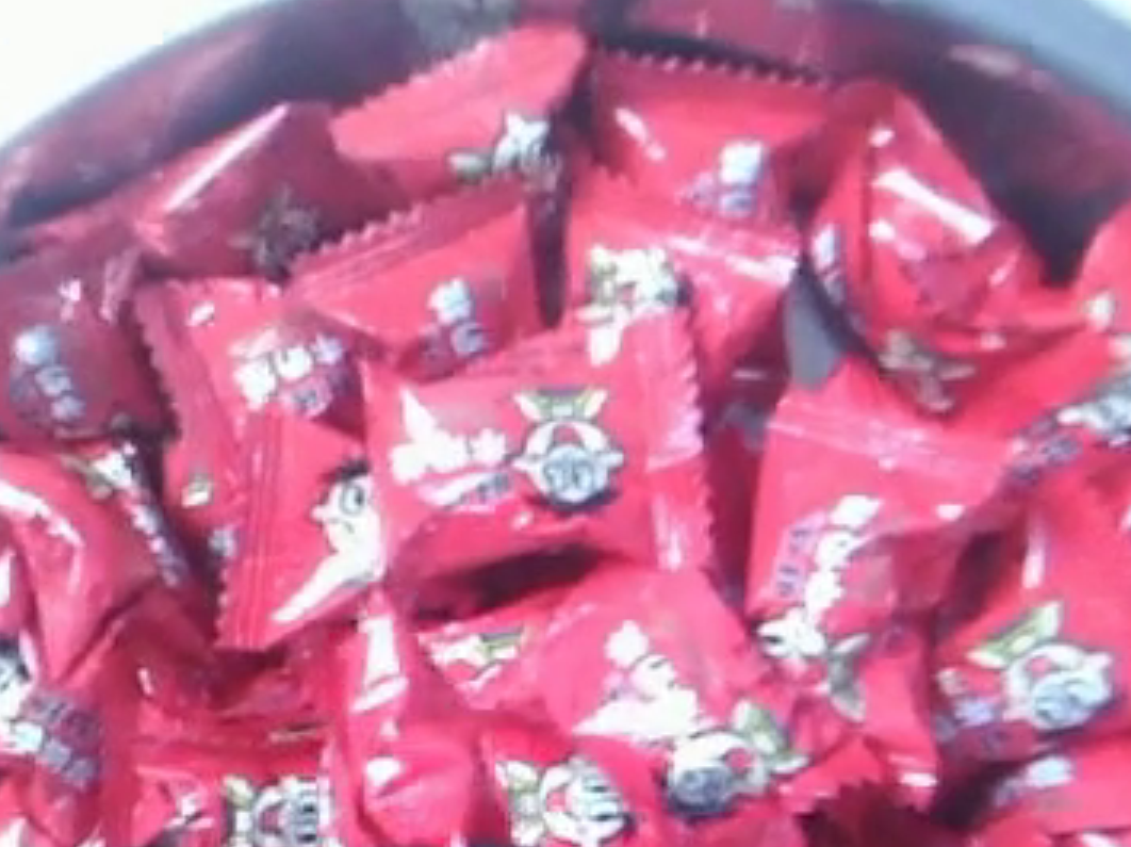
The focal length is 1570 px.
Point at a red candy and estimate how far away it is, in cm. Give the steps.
Location: (567, 445)
Edge pixels: (374, 476), (698, 440)
Apparent size = √((698 - 374)² + (476 - 440)²) = 326 px
True size ≈ 3.8 cm
Distance from the camera = focal length · true size / apparent size = 1570 · 3.8 / 326 = 18.3 cm
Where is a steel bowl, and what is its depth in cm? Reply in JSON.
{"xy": [1091, 113], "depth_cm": 16.8}
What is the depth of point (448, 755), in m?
0.180
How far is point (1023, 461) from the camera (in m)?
0.188
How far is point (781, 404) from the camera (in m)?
0.191
